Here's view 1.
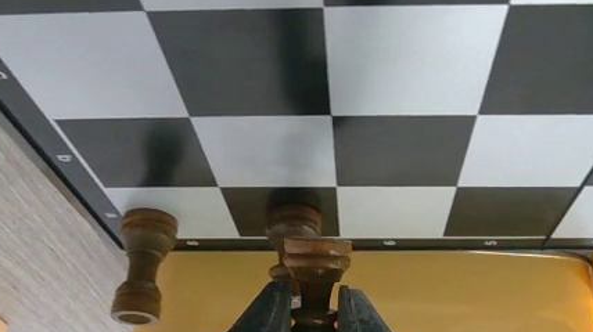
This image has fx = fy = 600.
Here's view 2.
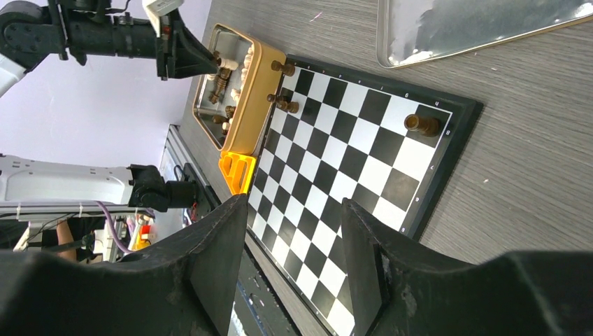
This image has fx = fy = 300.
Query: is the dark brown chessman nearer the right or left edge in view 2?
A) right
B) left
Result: A
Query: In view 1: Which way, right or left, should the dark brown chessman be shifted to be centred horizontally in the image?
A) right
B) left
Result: A
